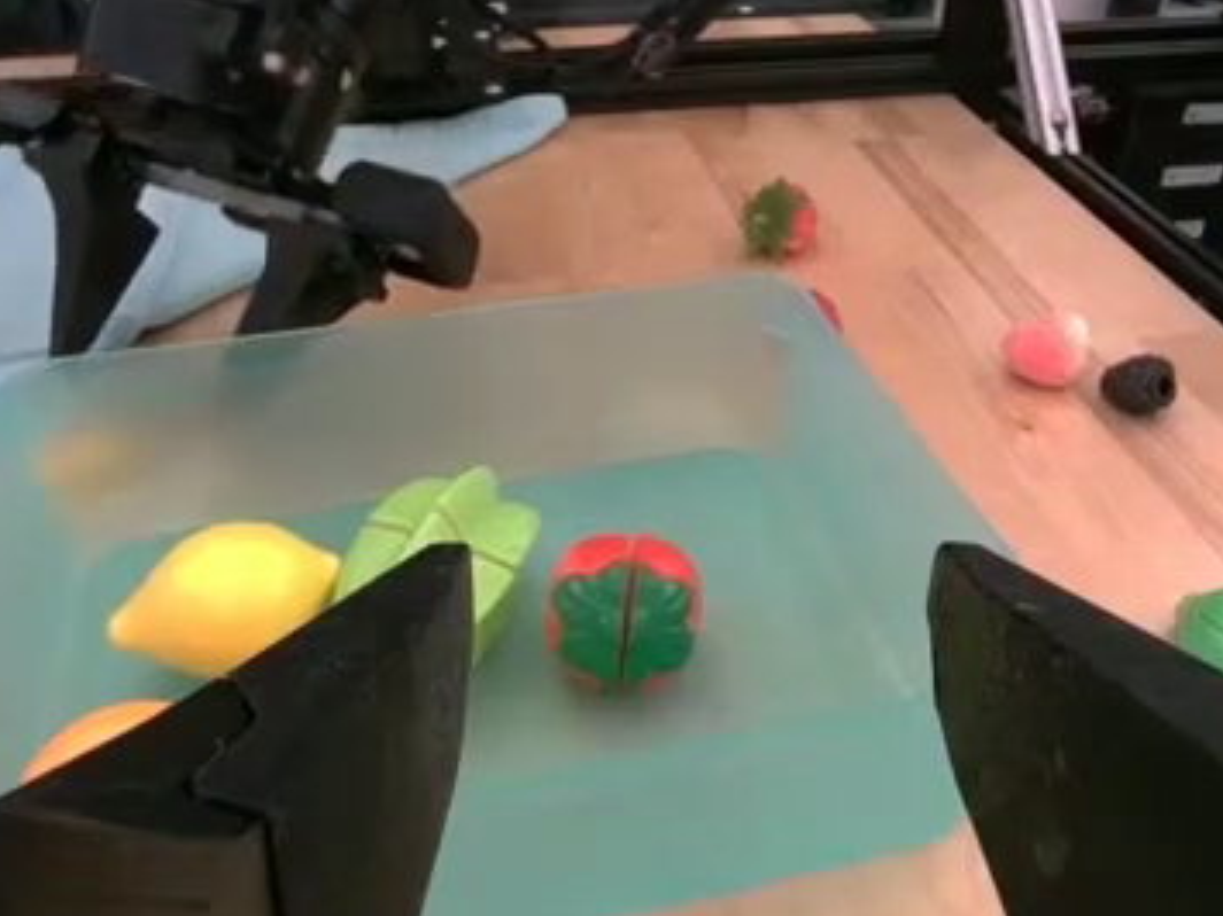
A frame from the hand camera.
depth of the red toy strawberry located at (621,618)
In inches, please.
about 11.5 in
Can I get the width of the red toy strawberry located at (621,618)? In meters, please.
about 0.041 m
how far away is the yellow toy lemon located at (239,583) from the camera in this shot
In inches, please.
about 11.9 in
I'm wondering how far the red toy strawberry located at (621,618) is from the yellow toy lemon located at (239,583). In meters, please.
about 0.105 m
